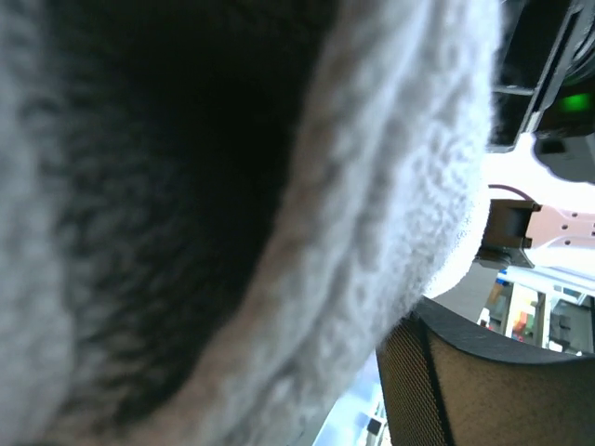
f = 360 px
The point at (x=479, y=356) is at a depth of 61 mm.
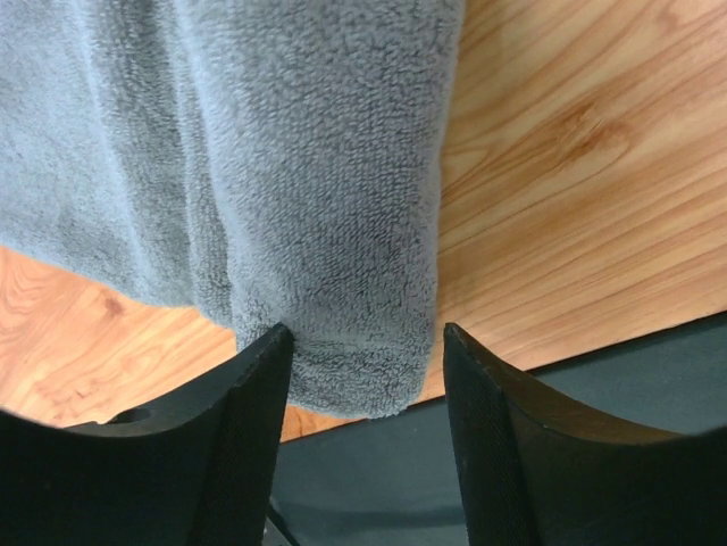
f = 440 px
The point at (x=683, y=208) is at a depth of 113 mm.
